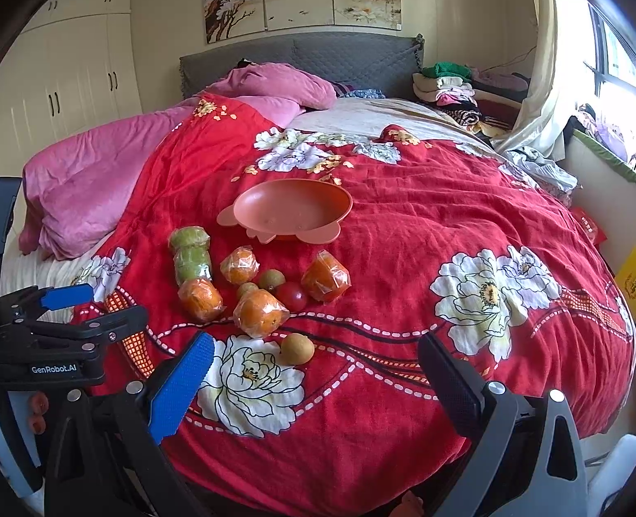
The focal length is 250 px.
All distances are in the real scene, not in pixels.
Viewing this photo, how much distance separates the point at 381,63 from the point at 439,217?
198.8 cm

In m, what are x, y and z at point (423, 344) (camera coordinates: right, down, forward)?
(0.046, 0.037, 0.098)

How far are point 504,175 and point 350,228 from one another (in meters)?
0.425

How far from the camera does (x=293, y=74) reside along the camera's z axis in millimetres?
876

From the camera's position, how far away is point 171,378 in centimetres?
7.1

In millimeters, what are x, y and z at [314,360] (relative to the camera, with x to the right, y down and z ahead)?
(-3, 79, 184)

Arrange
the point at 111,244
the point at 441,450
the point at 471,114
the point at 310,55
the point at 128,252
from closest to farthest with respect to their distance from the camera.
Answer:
the point at 441,450 < the point at 128,252 < the point at 111,244 < the point at 471,114 < the point at 310,55

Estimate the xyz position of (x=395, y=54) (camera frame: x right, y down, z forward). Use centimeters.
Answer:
(63.2, -166.7, 147.4)

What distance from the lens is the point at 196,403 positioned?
0.159m

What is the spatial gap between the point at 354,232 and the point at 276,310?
132 mm

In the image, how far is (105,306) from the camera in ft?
0.711

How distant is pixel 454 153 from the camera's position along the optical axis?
53.0 cm

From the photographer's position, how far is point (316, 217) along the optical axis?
12.73 inches

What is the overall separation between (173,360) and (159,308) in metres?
0.174

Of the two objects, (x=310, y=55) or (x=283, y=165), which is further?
(x=310, y=55)

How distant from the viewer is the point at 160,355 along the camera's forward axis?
18.3 cm

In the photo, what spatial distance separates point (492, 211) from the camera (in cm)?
30.0

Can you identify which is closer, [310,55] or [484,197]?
[484,197]

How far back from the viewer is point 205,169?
0.465m

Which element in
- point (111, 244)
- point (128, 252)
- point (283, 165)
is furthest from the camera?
point (283, 165)

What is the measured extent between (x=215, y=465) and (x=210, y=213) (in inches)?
12.27

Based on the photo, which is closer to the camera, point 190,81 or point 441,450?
point 441,450

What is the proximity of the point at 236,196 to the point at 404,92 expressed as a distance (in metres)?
2.015
